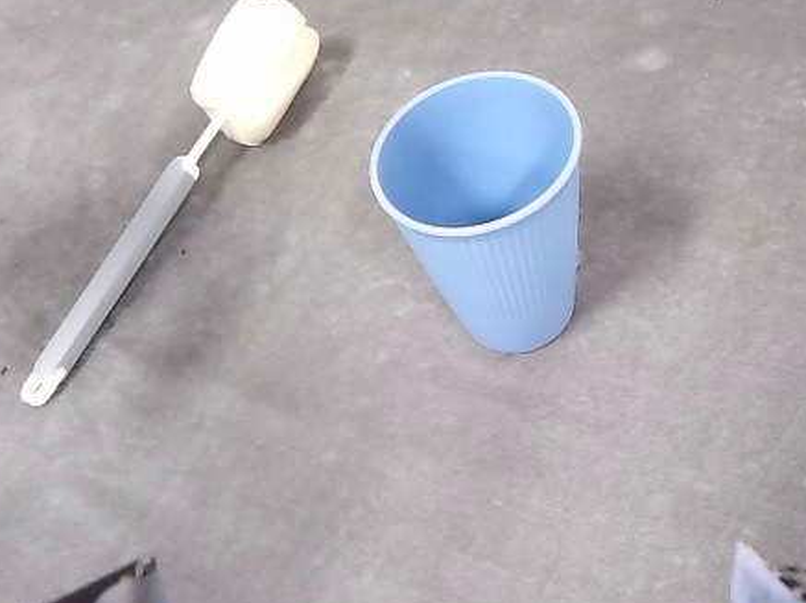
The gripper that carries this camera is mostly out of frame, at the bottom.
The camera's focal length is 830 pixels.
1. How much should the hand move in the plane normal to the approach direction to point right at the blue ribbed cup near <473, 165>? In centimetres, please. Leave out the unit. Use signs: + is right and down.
1, -4
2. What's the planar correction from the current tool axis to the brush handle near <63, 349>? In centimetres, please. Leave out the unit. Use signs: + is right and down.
-21, 6
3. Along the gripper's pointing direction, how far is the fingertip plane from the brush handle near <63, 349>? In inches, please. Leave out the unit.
13
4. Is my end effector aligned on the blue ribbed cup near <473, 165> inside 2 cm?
no
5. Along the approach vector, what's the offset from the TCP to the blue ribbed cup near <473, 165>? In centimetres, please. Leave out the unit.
27
